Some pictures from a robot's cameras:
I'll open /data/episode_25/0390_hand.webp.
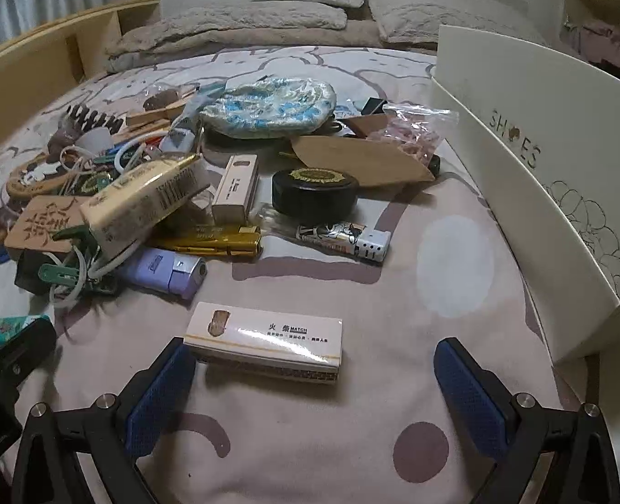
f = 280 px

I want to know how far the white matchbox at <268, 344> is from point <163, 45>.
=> 0.990 meters.
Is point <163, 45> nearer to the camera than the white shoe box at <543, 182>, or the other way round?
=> The white shoe box at <543, 182>.
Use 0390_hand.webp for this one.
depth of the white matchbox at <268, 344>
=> 0.089 meters.
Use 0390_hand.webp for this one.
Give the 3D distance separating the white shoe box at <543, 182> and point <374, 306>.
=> 0.113 meters.
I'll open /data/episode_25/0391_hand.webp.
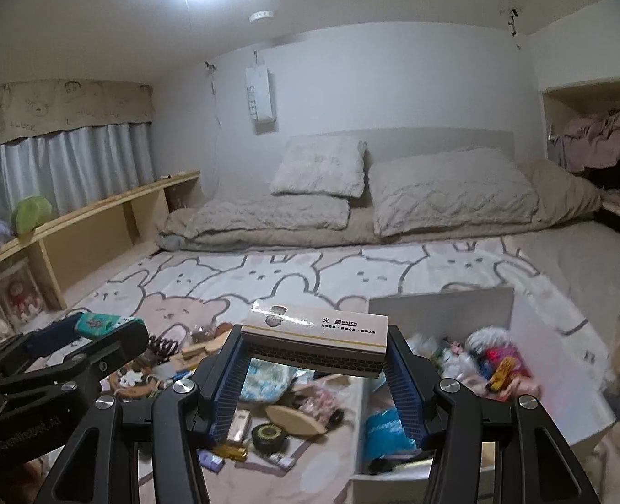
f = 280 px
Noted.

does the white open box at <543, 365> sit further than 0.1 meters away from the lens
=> Yes.
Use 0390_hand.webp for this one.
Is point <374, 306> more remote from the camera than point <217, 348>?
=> Yes.
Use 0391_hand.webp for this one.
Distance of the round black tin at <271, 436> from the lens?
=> 0.305 meters.
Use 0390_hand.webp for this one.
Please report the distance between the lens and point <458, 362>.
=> 0.083 meters.
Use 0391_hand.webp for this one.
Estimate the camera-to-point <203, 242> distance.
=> 1.089 meters.
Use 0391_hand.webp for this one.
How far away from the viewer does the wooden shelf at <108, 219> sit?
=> 1.113 meters.
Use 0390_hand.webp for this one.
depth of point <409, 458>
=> 0.076 meters.
